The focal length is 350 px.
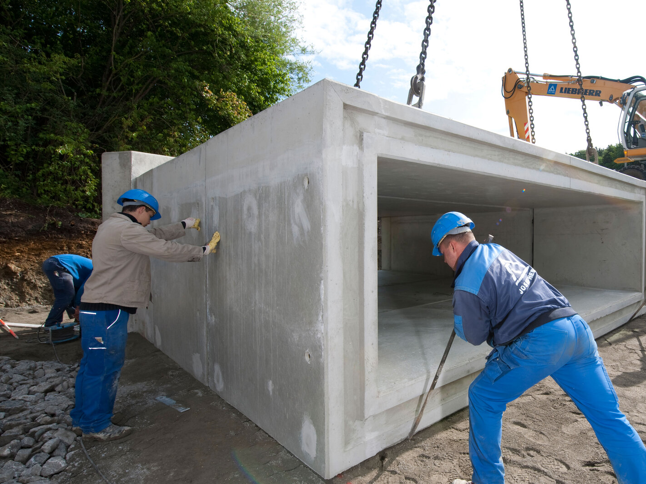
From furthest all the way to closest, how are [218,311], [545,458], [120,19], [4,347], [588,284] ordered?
1. [120,19]
2. [588,284]
3. [4,347]
4. [218,311]
5. [545,458]

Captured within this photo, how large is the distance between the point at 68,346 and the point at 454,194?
6155mm

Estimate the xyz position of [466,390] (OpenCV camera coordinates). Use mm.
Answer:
(1358, 1407, 3295)

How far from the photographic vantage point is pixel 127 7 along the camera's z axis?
30.0ft

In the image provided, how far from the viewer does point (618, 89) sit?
926 centimetres

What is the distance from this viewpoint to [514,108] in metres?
8.29

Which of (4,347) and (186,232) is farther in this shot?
(4,347)

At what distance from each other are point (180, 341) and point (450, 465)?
3.18 metres

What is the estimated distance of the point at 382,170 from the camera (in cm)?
310

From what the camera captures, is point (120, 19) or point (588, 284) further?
point (120, 19)

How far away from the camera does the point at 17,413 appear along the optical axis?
316 cm

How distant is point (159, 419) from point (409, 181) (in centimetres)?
333

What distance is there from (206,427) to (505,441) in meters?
2.43

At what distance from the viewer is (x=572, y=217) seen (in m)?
6.94

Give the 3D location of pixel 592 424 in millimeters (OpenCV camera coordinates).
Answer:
(1639, 1107, 2114)

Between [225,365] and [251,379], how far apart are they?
0.51 metres

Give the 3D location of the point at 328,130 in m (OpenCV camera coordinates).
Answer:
(0.03, -0.68, 2.14)

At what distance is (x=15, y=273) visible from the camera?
305 inches

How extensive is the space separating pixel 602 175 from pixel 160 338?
22.0 feet

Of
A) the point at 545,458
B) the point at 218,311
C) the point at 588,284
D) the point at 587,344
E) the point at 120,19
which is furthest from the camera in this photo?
the point at 120,19

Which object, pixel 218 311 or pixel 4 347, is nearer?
pixel 218 311

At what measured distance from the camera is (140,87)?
9.72 meters

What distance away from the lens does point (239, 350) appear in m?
3.10
